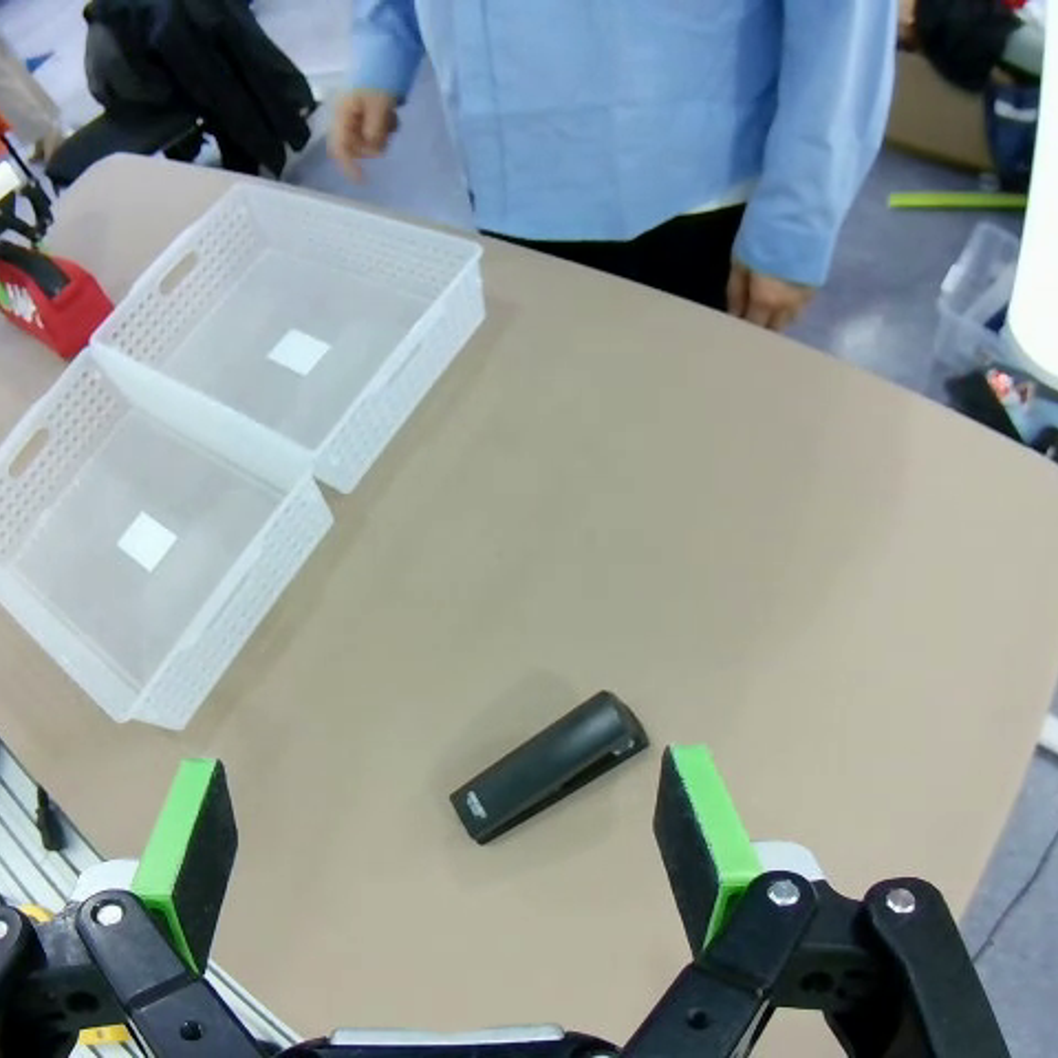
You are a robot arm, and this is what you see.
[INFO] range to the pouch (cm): 70.3
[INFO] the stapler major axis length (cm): 11.5
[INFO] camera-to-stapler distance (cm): 42.5
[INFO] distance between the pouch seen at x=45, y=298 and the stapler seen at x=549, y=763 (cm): 63.9
